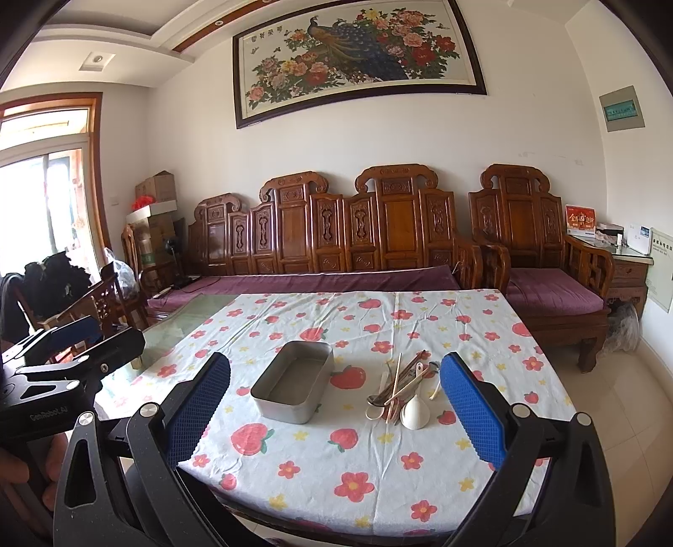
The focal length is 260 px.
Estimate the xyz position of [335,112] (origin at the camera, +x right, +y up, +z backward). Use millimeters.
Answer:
(0, 1149, -1463)

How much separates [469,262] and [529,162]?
97.6 centimetres

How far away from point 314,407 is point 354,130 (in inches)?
63.38

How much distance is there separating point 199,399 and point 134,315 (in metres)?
2.24

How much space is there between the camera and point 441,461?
31.1 cm

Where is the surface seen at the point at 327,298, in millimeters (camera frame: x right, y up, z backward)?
(-27, -55, -978)

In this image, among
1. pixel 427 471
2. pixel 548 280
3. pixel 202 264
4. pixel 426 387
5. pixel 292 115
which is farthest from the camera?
pixel 202 264

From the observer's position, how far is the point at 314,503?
27.4 cm

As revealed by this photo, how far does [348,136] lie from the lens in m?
1.50

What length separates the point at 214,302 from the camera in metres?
1.08

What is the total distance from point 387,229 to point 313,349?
1118 mm

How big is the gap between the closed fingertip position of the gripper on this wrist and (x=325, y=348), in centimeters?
48.4

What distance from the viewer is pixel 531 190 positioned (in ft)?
3.99

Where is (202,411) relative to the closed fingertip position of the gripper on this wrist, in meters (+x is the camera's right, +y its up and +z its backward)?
(-0.054, -0.014, 0.045)

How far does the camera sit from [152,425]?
2.33 inches

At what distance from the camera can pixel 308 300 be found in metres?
0.98

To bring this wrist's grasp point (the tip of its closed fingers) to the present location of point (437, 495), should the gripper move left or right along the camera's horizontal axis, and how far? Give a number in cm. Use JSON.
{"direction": "right", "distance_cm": 14.5}

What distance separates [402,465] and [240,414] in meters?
0.33

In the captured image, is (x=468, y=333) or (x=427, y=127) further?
(x=427, y=127)

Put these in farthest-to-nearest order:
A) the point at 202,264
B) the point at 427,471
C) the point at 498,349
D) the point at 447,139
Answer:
the point at 202,264 > the point at 447,139 > the point at 498,349 > the point at 427,471

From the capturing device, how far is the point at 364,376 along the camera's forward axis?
21.43 inches

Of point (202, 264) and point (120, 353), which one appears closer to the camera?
point (120, 353)

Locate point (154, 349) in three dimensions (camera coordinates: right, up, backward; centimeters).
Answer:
(-62.9, -22.9, -72.2)

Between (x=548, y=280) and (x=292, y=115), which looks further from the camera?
(x=292, y=115)

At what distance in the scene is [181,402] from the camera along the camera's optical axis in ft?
0.24

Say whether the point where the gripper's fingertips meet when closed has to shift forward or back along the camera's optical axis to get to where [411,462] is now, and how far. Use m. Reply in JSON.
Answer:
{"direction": "forward", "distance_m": 0.193}

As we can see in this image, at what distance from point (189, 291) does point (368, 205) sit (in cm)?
134.9
